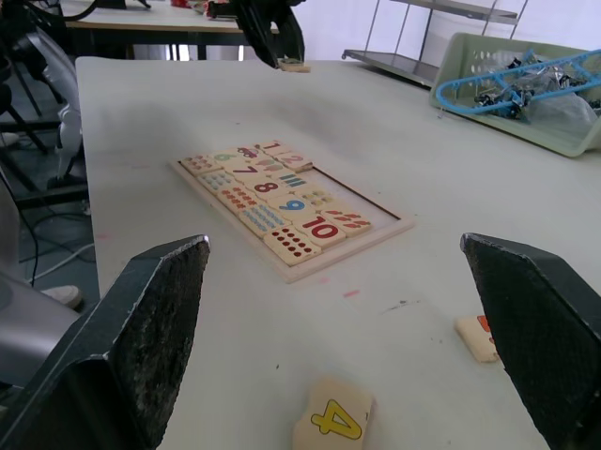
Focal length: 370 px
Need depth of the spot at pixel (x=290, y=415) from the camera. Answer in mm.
156 mm.

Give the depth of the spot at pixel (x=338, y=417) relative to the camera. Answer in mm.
152 mm.

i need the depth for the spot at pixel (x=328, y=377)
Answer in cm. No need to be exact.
17 cm.

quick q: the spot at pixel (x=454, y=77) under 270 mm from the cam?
No.

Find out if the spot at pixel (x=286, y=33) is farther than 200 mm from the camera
Yes.

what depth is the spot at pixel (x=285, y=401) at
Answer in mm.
161 mm.

